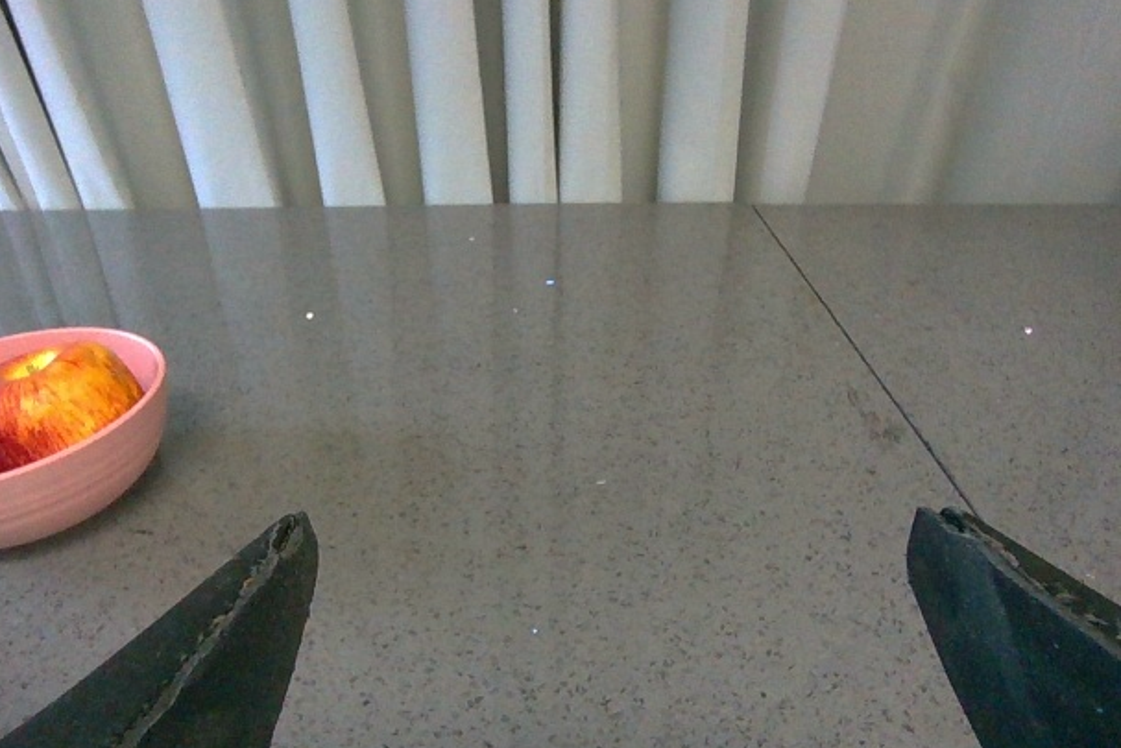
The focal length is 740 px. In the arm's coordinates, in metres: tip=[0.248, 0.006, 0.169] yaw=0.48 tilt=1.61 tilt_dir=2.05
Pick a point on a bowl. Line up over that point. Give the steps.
Bowl: at (50, 486)
Where the gripper would land: below the picture
Gap right in the picture ~ -0.203 m
Gap up in the picture ~ 0.154 m
Picture right, in the arm's axes = (cos(yaw), sin(yaw)) = (cos(0.48), sin(0.48)) = (0.887, 0.462)
Picture up, in the arm's axes = (-sin(yaw), cos(yaw)) = (-0.462, 0.887)
Move = gap right * picture right + gap up * picture up = -0.203 * (0.887, 0.462) + 0.154 * (-0.462, 0.887) = (-0.251, 0.043) m
Goal = tip + move = (0.248, 0.006) + (-0.251, 0.043) = (-0.003, 0.049) m
Distance to move = sqrt((-0.251)**2 + 0.043**2) = 0.255 m
Lined up before moving (within 0.02 m)? 0.255 >= 0.02, so no
